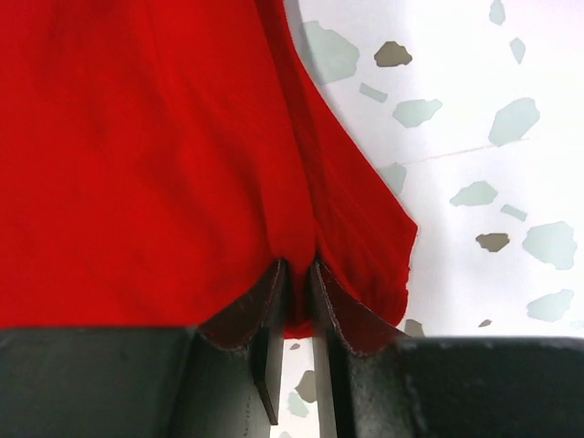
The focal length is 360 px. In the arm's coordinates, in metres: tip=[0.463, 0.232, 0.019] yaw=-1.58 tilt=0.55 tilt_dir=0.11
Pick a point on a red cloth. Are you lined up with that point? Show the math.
Red cloth: pixel (177, 157)
Where the gripper would land: (295, 267)
Gap right in the picture ≈ -0.046 m
Gap up in the picture ≈ 0.045 m
Picture right, in the arm's axes = (cos(yaw), sin(yaw)) = (cos(-1.58), sin(-1.58)) = (-0.009, -1.000)
Picture up, in the arm's axes = (-sin(yaw), cos(yaw)) = (1.000, -0.009)
Move = gap right × picture right + gap up × picture up = -0.046 × (-0.009, -1.000) + 0.045 × (1.000, -0.009) = (0.045, 0.046) m
Target = tip + move = (0.463, 0.232) + (0.045, 0.046) = (0.508, 0.278) m
Length of the move = √(0.045² + 0.046²) = 0.064 m
Lined up (within 0.02 m)? 0.064 ≥ 0.02, so no
